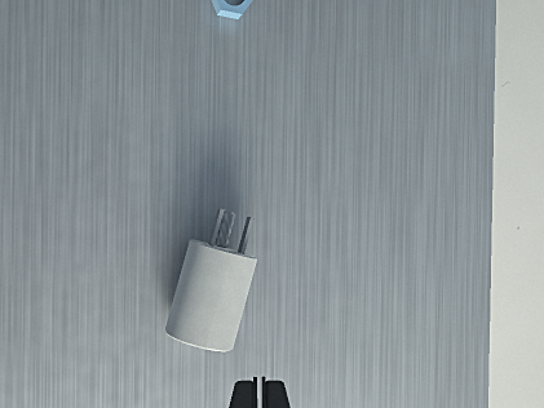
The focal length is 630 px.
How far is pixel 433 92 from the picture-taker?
0.984 ft

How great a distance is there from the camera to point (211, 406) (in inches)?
10.79

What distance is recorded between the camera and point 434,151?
0.30 meters

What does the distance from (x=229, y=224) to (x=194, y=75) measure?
2.59 inches

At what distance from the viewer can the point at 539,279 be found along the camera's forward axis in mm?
318

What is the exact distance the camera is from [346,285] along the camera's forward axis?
11.41 inches

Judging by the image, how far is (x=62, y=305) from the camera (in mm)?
257

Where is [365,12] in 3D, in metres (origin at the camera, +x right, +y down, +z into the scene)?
(0.043, -0.088, 0.290)

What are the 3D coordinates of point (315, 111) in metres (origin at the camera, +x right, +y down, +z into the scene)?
(0.020, -0.042, 0.284)

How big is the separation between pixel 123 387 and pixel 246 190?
9.8 cm

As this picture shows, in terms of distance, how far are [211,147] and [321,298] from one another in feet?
0.28

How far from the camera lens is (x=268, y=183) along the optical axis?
27.9cm

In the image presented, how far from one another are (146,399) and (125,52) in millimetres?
147

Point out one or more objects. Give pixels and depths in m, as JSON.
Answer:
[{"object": "plug", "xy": [212, 288], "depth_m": 0.241}]

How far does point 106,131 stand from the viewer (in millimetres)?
260
